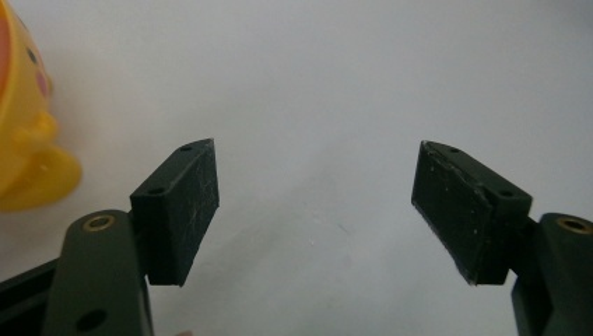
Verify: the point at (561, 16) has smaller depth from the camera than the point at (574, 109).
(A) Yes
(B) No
(B)

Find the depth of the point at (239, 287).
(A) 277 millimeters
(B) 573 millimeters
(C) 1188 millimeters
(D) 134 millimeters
(D)

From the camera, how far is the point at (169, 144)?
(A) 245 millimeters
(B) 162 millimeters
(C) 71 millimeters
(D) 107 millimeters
(B)

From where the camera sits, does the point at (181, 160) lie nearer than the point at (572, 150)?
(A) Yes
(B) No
(A)

